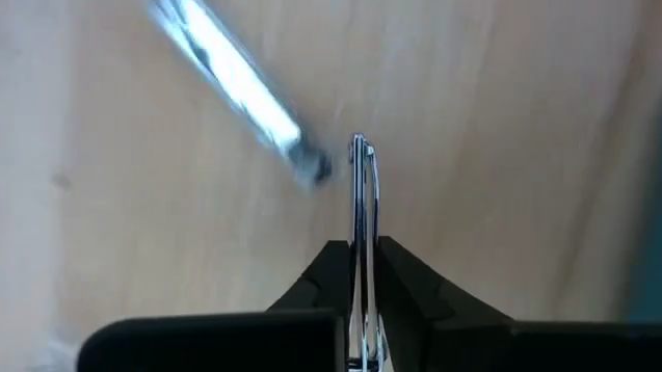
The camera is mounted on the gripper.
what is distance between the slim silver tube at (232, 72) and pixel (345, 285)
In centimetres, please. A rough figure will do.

8 centimetres.

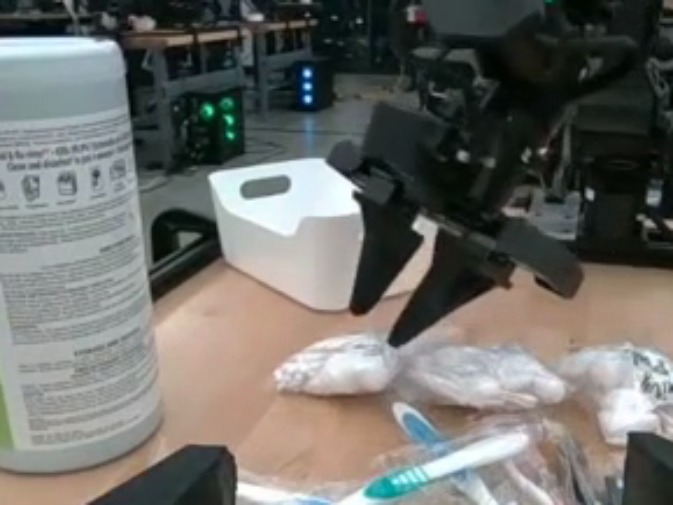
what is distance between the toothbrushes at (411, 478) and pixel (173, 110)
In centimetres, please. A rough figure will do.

459 centimetres.

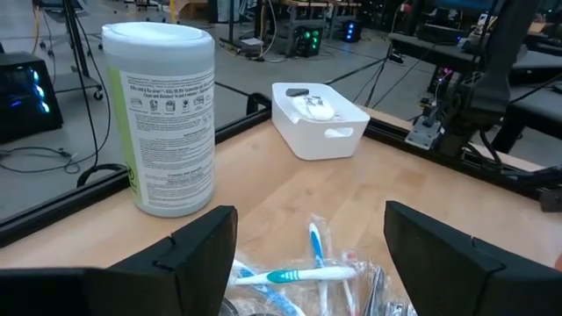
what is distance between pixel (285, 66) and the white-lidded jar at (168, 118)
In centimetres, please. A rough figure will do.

402 centimetres.

